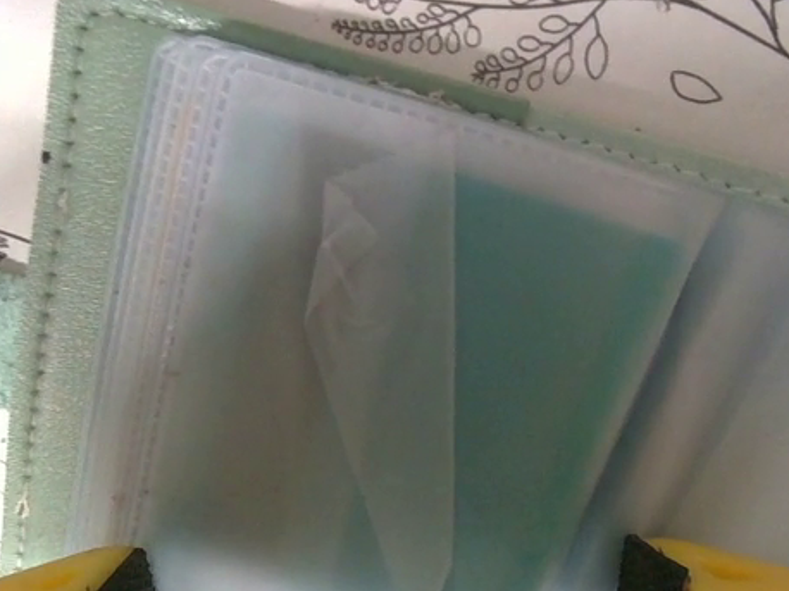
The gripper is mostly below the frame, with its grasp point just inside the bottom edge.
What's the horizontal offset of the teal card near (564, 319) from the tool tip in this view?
Right: 2.2 cm.
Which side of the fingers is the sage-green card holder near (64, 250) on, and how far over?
Left: 4.5 cm.
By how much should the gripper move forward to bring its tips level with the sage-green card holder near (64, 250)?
2.1 cm.
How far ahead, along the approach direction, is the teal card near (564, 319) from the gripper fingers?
0.7 cm.
